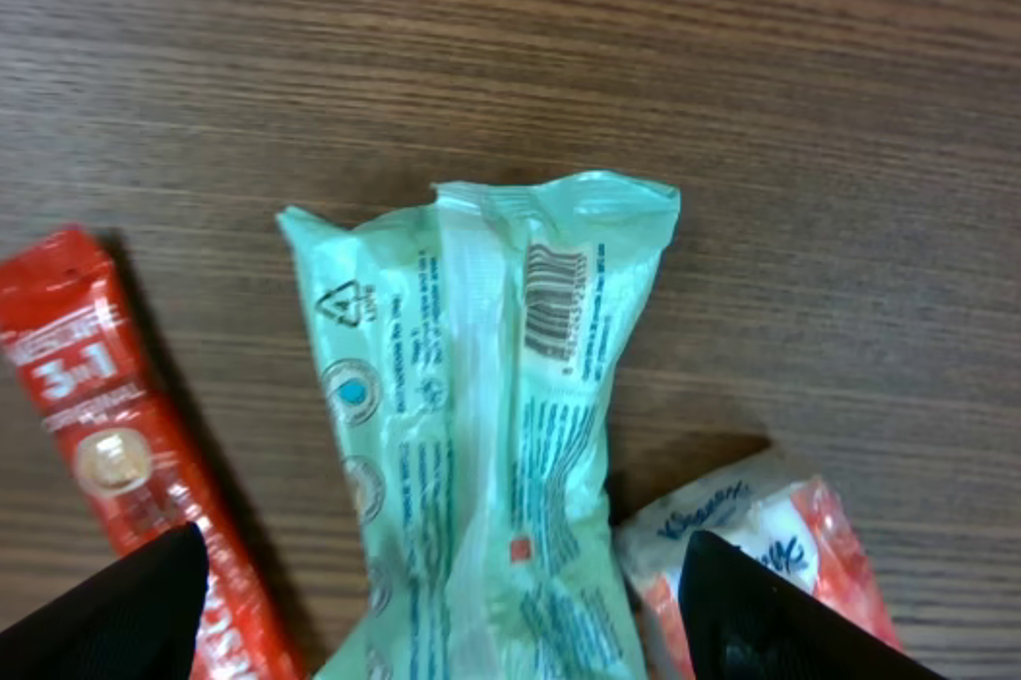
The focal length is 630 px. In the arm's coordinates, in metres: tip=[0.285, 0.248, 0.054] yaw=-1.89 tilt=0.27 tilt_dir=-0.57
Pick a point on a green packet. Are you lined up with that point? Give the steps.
Green packet: pixel (473, 295)
Where the gripper would land: (432, 478)
Error right in the image ≈ 0.008 m
Error up in the image ≈ 0.036 m
Image right, in the arm's axes = (cos(yaw), sin(yaw)) = (cos(-1.89), sin(-1.89)) = (-0.314, -0.949)
Image up, in the arm's axes = (-sin(yaw), cos(yaw)) = (0.949, -0.314)
Move = error right × image right + error up × image up = 0.008 × (-0.314, -0.949) + 0.036 × (0.949, -0.314) = (0.032, -0.019) m
New position = tip + move = (0.285, 0.248) + (0.032, -0.019) = (0.317, 0.229) m
Length of the move = √(0.032² + (-0.019)²) = 0.037 m
Lined up (within 0.02 m)? 0.037 ≥ 0.02, so no
